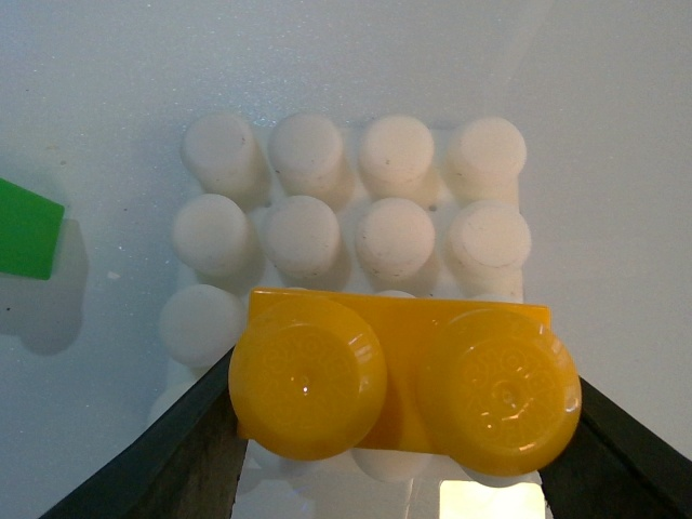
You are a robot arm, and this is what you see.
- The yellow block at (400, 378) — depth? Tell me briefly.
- I'd estimate 80 mm.
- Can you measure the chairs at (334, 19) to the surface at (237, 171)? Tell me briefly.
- No chairs in view, so I can't say.
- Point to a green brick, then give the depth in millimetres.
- (27, 229), 153 mm
